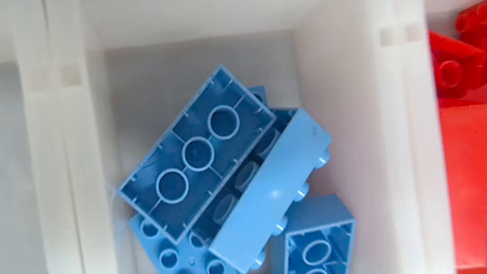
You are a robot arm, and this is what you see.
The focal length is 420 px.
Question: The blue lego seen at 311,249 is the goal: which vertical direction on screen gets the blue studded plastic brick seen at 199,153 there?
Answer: down

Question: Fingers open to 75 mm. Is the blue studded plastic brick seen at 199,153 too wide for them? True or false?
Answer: false

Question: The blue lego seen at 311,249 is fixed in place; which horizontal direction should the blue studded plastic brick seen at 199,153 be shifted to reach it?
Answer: right

